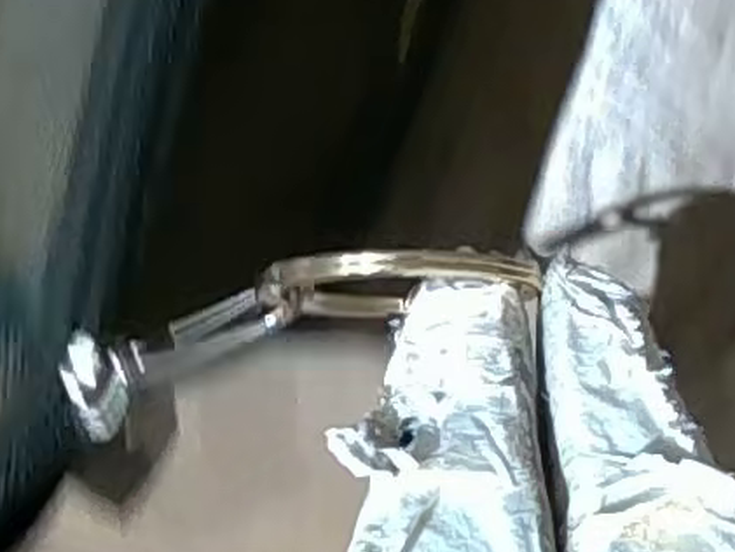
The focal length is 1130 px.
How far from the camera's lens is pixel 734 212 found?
28.0cm

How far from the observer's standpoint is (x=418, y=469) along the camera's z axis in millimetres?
88

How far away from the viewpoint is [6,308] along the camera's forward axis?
0.494 feet

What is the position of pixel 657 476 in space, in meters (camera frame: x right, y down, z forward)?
(0.022, 0.015, 0.084)

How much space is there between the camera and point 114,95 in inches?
5.53

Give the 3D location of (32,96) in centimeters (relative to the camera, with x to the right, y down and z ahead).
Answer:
(-4.1, -2.2, 14.3)

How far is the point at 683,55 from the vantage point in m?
0.277

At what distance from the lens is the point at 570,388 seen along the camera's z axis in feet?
0.315

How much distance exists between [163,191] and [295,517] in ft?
0.657

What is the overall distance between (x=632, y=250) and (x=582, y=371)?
7.87 inches

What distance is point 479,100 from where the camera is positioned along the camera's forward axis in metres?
0.293

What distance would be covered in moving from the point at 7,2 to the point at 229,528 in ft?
0.740

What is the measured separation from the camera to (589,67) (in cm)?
28.4

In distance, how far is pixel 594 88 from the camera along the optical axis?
28.4cm

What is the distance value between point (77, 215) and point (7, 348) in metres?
0.022

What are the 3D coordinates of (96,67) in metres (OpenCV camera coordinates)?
(-0.032, -0.025, 0.140)
